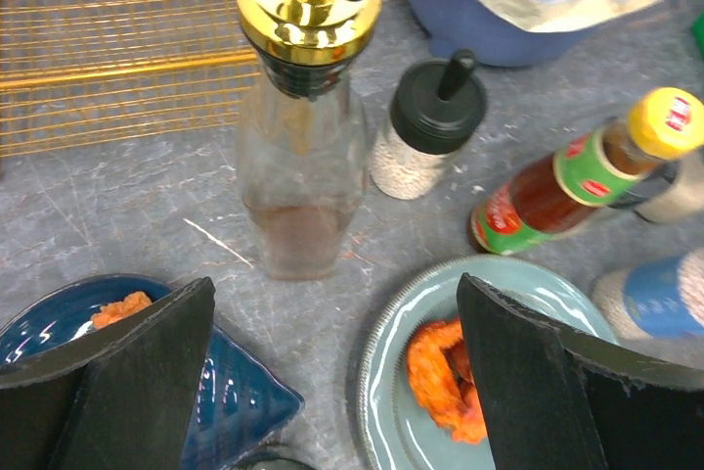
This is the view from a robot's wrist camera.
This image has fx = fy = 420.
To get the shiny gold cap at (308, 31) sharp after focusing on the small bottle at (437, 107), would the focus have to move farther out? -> no
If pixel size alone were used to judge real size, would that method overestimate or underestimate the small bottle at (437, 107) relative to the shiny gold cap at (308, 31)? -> underestimate
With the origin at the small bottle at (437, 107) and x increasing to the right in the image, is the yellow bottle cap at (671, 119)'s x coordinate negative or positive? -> positive
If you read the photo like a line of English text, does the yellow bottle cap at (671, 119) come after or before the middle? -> after
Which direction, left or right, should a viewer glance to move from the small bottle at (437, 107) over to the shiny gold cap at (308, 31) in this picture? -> left
